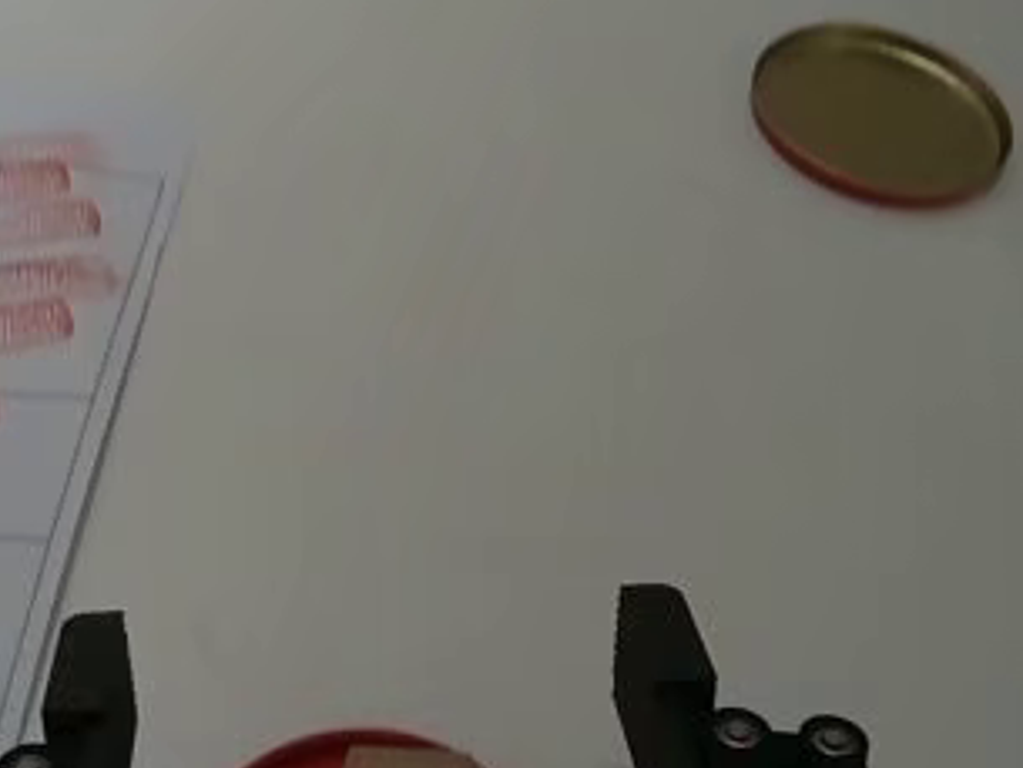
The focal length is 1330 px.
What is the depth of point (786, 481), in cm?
26.4
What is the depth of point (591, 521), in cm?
25.5
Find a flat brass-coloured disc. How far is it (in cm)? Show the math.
Location: (883, 115)
Edge pixels: (752, 74), (1006, 158)
Span in the image = √((1006 - 752)² + (158 - 74)²) = 268 px
Physical span ≈ 6.5 cm
Distance from the camera = focal length × physical span / span in the image = 1330 × 6.5 / 268 = 32.3 cm
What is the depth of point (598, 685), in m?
0.234
